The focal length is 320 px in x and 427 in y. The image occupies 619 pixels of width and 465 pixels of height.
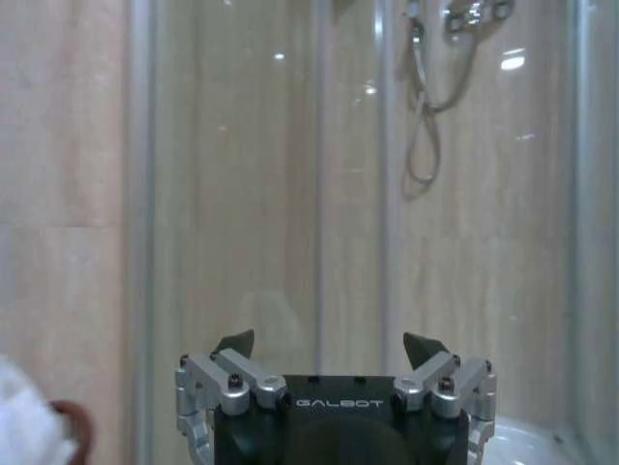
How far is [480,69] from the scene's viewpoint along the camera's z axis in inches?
41.29

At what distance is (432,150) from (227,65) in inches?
28.34

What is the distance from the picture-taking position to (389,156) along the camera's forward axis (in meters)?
1.16

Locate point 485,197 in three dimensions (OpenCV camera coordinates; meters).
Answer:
(0.558, -0.098, 1.026)

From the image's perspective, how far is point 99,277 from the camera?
1.786 feet

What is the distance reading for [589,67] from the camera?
917 millimetres

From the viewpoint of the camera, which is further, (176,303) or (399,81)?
(399,81)

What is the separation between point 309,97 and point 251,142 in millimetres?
484

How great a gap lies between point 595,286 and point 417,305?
48.8cm

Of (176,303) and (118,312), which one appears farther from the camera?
(176,303)

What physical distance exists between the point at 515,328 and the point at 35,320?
3.808ft

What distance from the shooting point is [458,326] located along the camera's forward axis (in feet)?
3.40

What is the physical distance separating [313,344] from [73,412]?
0.80m

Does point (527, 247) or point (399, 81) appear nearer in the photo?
point (527, 247)

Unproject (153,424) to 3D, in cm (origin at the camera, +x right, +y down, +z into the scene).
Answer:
(-29.1, 25.4, 57.0)

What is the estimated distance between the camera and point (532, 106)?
98.6cm

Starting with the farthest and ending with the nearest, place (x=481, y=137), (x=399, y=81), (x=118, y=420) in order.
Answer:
(x=399, y=81) > (x=481, y=137) > (x=118, y=420)

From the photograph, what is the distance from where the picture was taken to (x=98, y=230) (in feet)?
1.79

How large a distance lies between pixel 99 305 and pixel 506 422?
109.4 cm

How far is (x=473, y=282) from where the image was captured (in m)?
1.03

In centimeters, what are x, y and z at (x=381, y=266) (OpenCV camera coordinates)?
(24.6, 8.0, 114.9)

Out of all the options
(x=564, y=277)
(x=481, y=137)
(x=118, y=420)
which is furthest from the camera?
(x=481, y=137)

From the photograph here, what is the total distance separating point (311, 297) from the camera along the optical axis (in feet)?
3.76
